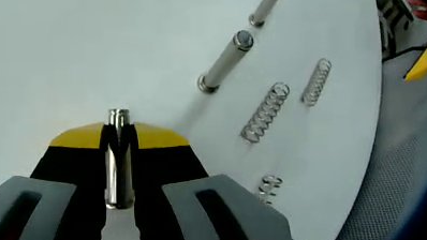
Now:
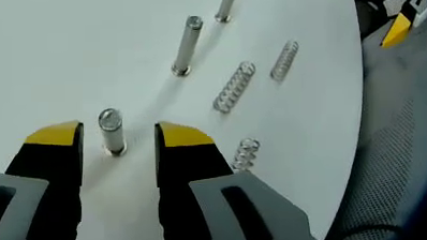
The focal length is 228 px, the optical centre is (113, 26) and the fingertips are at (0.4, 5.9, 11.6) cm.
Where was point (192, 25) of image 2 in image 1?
[240, 43]
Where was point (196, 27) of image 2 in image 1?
[245, 47]
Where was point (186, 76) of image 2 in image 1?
[213, 93]
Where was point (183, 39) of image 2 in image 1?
[223, 54]
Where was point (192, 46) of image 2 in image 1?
[232, 65]
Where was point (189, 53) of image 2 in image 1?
[225, 71]
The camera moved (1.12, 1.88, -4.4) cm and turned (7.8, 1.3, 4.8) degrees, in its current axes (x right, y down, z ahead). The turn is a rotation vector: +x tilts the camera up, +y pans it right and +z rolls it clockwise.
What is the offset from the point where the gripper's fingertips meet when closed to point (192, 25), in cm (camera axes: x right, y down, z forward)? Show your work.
Same point in image 1: (240, 43)
Lens distortion: too large to triangulate
Depth by eye ≈ 14.4 cm
Right of the camera ≈ 5.2 cm
Down from the camera ≈ -0.1 cm
Offset = (right, down, depth) - fingertips = (5.2, -0.1, 14.4) - (0.4, 5.9, 11.6) = (4.8, -6.0, 2.8) cm
Between the fingers? no
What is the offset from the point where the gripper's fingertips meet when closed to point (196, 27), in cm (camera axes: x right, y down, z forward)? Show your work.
Same point in image 1: (245, 47)
Lens distortion: too large to triangulate
Depth by eye ≈ 14.3 cm
Right of the camera ≈ 5.5 cm
Down from the camera ≈ 0.1 cm
Offset = (right, down, depth) - fingertips = (5.5, 0.1, 14.3) - (0.4, 5.9, 11.6) = (5.1, -5.8, 2.7) cm
Between the fingers? no
